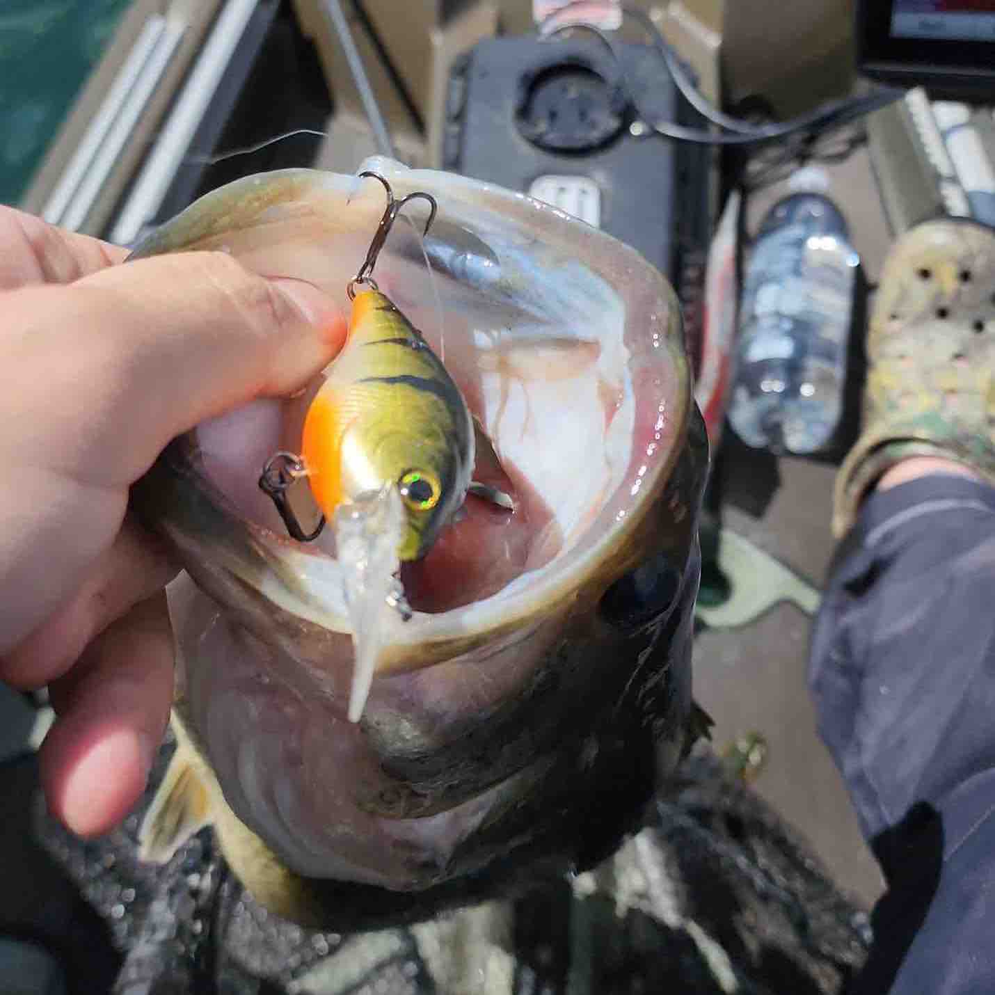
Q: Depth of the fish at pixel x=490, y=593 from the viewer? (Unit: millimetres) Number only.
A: 338
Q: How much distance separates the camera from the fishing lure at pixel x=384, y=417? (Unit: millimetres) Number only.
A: 303
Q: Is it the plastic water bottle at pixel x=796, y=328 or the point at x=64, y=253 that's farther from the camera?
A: plastic water bottle at pixel x=796, y=328
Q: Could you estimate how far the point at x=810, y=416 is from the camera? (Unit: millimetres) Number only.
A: 818
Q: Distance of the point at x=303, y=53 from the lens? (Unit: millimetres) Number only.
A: 944
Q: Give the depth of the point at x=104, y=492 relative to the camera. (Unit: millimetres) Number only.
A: 310
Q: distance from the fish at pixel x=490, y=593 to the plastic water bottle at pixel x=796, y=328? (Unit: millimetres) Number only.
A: 530
